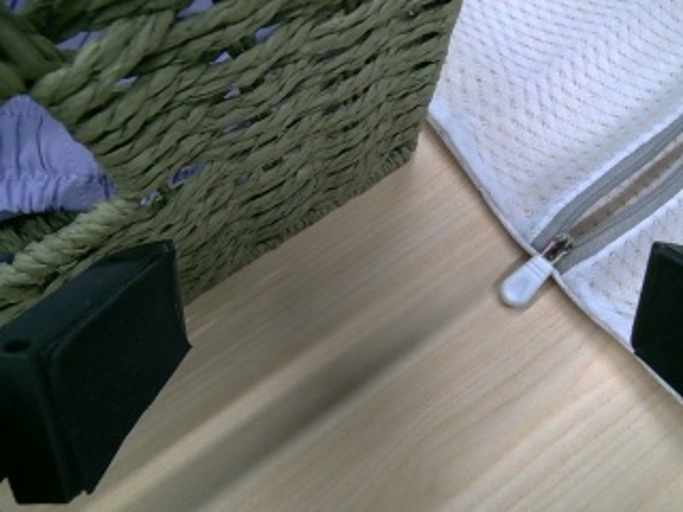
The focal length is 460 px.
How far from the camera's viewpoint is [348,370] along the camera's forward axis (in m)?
0.15

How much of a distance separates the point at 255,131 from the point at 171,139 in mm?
20

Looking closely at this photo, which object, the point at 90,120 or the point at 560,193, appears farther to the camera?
the point at 560,193

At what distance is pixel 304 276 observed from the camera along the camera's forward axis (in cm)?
16.4

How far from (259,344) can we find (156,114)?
0.304 ft

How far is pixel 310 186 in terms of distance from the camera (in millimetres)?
143

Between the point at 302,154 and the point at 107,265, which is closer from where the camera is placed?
the point at 107,265

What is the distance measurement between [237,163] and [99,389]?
0.06 m

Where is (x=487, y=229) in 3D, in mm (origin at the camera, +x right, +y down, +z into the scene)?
(54, -10, 168)

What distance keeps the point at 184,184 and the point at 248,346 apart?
72 mm

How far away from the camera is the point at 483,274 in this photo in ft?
0.53

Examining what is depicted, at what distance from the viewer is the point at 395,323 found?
0.16m

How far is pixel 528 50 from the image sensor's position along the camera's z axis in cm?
18.7

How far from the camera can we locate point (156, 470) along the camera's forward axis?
14.7 cm

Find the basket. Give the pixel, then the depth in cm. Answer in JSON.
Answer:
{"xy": [244, 118], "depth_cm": 9.5}

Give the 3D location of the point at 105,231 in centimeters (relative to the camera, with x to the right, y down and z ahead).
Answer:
(-4.6, -0.5, 9.4)

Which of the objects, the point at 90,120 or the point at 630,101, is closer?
the point at 90,120

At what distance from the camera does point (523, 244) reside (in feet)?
0.54
